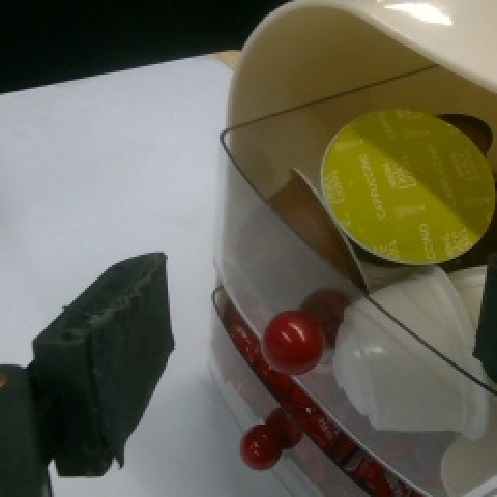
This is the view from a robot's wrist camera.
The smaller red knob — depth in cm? 17.7 centimetres
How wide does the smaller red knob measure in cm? 1.7 centimetres
